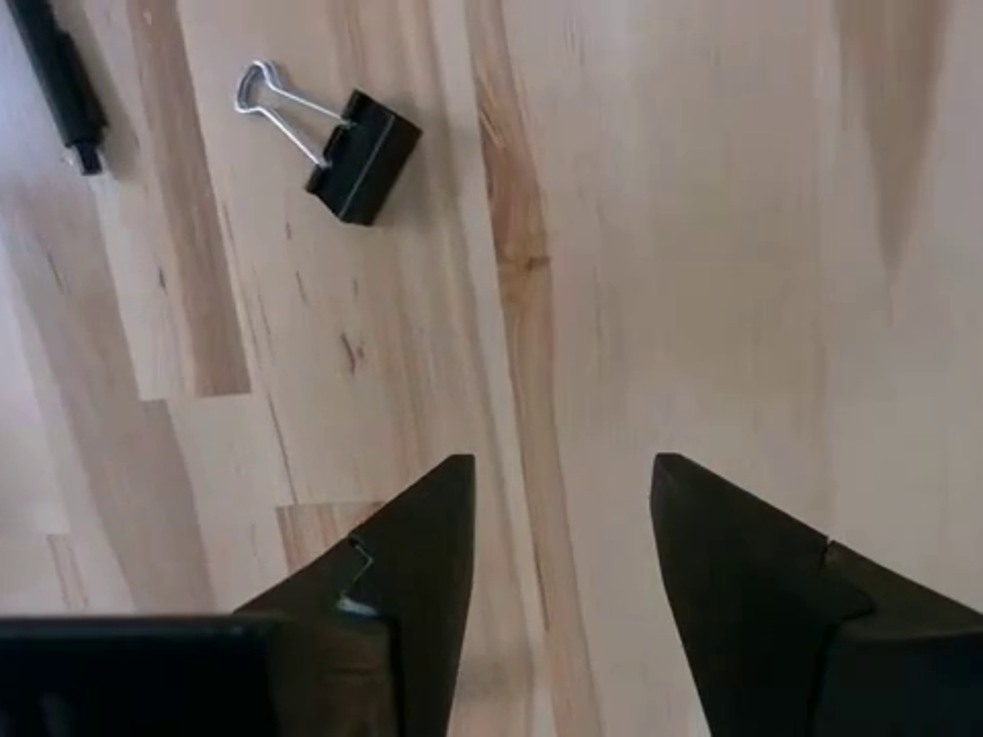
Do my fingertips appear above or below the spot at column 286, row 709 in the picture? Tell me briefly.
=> In the picture, the fingertips are above the spot at column 286, row 709.
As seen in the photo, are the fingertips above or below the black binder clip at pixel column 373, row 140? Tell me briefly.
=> In the photo, the fingertips are below the black binder clip at pixel column 373, row 140.
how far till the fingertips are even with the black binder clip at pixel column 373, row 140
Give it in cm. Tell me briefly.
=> Close to 9.9 centimeters.
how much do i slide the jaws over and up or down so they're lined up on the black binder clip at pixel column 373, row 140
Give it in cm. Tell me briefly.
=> Translate 5.0 centimeters to the left and 5.4 centimeters up.
